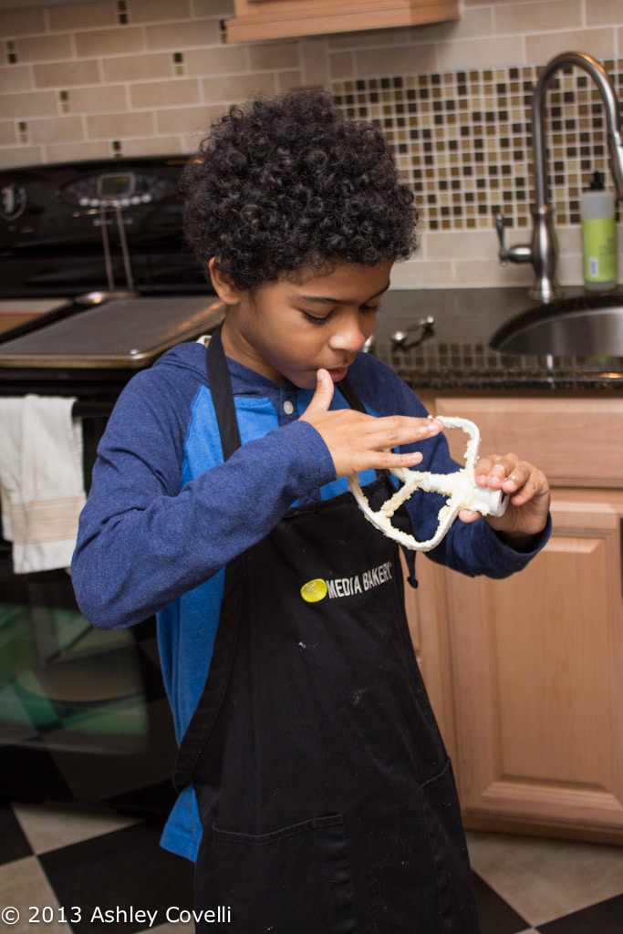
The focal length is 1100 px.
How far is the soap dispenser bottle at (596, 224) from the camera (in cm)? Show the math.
Edges: (596, 172), (601, 290)
Actual size ≈ 23.0 cm
Size in pixels = √((601 − 596)² + (290 − 172)²) = 118 px
Distance from the camera = focal length × actual size / size in pixels = 1100 × 23.0 / 118 = 214.4 cm
